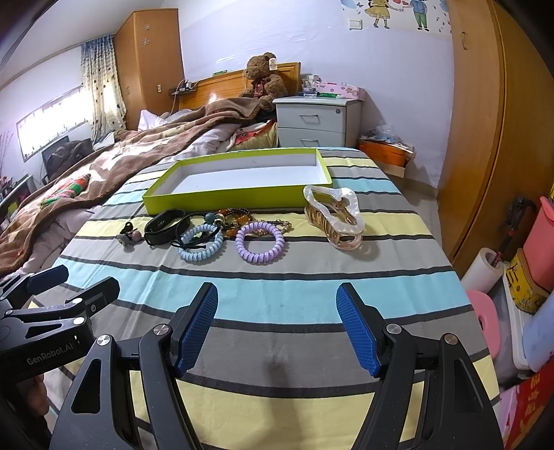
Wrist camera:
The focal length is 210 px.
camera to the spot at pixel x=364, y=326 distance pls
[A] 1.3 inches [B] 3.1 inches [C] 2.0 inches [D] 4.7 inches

[B]

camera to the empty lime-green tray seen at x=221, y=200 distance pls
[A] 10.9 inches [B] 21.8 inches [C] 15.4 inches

[A]

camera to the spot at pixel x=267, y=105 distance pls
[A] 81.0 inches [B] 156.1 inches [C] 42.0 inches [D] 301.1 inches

[C]

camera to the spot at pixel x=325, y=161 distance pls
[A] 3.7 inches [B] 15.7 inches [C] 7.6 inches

[B]

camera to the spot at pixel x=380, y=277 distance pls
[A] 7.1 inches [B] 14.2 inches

[A]

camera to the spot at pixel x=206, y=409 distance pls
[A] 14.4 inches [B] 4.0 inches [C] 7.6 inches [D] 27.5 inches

[B]

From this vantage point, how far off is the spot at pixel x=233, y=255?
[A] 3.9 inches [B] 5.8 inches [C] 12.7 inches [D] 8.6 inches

[D]

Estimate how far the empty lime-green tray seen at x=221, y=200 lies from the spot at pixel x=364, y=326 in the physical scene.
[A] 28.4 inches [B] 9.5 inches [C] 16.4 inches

[B]

